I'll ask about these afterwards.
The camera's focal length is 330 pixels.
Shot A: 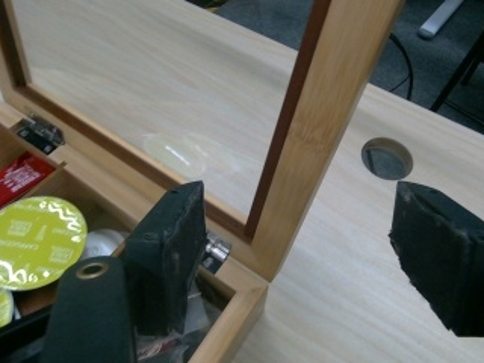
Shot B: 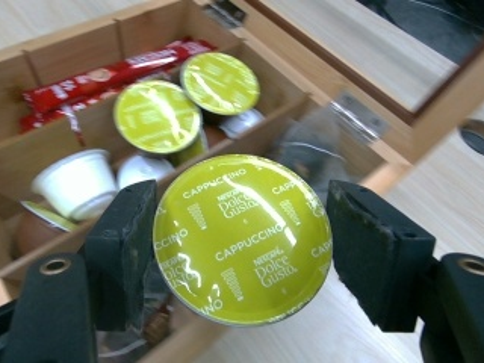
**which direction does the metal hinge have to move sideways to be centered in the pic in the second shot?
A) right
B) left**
B) left

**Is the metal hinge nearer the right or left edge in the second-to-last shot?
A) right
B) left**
B) left

